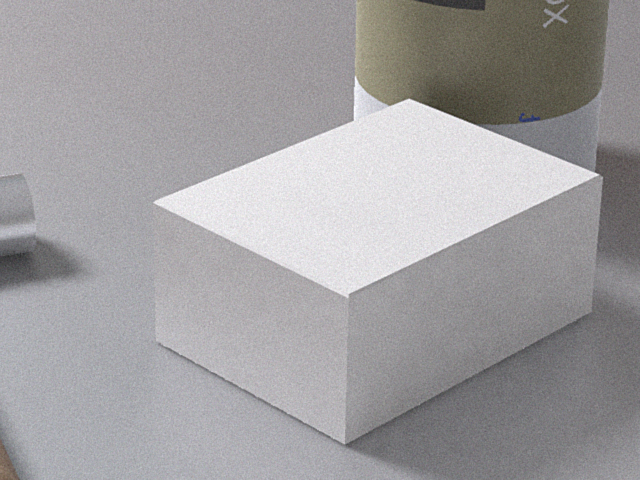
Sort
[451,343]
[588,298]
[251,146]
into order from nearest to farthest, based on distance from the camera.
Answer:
1. [451,343]
2. [588,298]
3. [251,146]

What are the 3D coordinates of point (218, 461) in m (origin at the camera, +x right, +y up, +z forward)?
(-0.029, -0.063, 0.610)

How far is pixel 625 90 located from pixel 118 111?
0.662 feet

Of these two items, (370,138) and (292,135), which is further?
(292,135)

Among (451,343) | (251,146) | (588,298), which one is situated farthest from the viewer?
(251,146)

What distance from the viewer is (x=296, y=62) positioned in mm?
874

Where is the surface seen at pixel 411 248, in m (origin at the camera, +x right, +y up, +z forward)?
(0.027, -0.002, 0.621)

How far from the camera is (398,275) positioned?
60.9cm

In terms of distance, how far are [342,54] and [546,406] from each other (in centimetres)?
27.9

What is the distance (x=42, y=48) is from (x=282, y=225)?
28.0cm

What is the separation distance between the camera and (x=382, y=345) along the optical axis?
0.615 meters

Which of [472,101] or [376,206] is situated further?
[472,101]

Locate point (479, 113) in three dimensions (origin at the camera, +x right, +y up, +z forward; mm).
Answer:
(54, 43, 722)

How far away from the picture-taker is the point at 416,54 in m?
0.720

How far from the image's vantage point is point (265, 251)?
618 millimetres

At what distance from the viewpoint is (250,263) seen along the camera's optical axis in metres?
0.622

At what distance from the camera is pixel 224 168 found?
2.569 ft

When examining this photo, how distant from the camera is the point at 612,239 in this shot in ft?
2.421

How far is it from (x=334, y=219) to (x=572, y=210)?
0.078 meters

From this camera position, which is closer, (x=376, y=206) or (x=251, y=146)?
(x=376, y=206)

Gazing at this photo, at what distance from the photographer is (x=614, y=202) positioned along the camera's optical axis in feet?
2.505

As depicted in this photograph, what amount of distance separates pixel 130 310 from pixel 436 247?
0.384 ft
